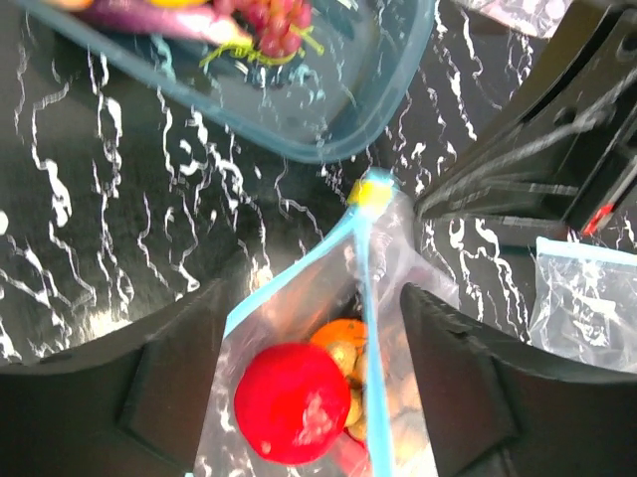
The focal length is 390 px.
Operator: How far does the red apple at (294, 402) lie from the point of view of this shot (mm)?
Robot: The camera is 247 mm from the red apple at (294, 402).
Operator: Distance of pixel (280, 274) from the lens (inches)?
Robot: Roughly 14.2 in.
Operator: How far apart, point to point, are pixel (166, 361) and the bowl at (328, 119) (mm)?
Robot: Roughly 350 mm in a straight line.
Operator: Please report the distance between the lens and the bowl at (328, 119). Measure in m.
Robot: The camera is 0.403 m from the bowl at (328, 119).
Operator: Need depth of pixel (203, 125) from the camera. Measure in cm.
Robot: Roughly 36.2 cm from the viewpoint.
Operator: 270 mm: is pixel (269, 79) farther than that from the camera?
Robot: yes
